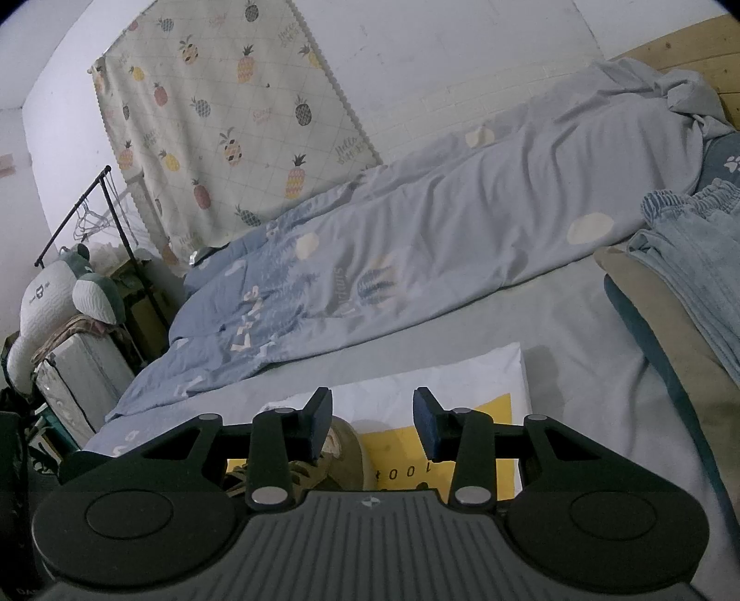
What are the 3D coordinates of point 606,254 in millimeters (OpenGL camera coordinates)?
(260, 64, -311)

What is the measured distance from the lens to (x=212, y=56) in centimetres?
106.1

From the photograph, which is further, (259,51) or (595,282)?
(259,51)

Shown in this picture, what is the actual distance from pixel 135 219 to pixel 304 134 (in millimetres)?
970

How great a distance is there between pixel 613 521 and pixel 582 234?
0.612 meters

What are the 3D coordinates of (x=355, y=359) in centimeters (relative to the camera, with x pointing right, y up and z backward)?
(-2.1, -7.1, -51.8)

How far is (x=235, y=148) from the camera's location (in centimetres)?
122.0

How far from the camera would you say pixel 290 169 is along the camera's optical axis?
1220 mm

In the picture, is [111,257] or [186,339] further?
[111,257]

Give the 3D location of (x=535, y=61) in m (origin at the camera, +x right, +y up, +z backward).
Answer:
(0.602, 0.913, -0.899)

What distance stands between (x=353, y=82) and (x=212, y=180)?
708 mm

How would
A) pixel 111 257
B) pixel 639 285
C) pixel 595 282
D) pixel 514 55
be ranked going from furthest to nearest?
pixel 111 257, pixel 514 55, pixel 595 282, pixel 639 285

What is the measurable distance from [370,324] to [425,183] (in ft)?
1.363

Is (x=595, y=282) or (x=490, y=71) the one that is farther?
(x=490, y=71)

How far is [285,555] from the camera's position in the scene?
3.9 centimetres

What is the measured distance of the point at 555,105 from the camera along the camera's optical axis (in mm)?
748

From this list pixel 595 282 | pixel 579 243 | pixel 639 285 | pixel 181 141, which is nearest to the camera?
pixel 639 285

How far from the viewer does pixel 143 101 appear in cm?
116.5

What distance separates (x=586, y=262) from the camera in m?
0.459

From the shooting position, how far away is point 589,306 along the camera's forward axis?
36.2 centimetres

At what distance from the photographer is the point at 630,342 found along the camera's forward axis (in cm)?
27.0

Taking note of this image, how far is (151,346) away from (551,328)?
60.88 inches

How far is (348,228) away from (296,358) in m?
0.371
